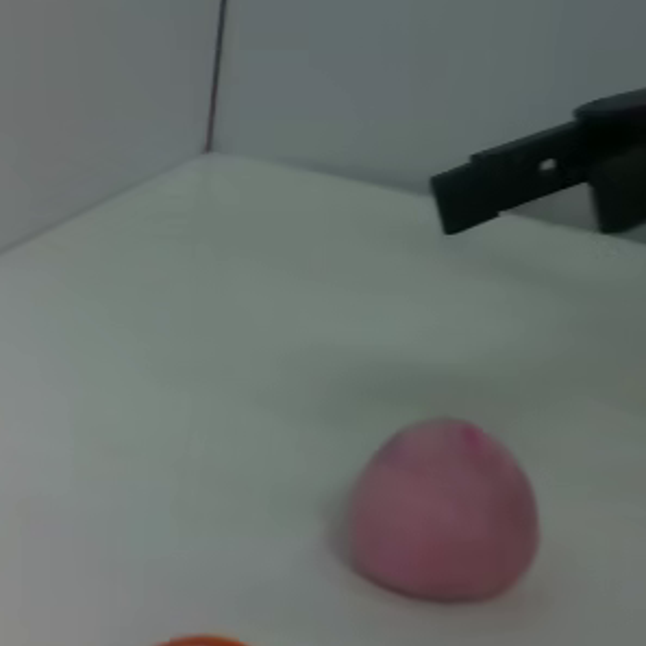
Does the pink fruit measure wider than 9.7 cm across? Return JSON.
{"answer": false}
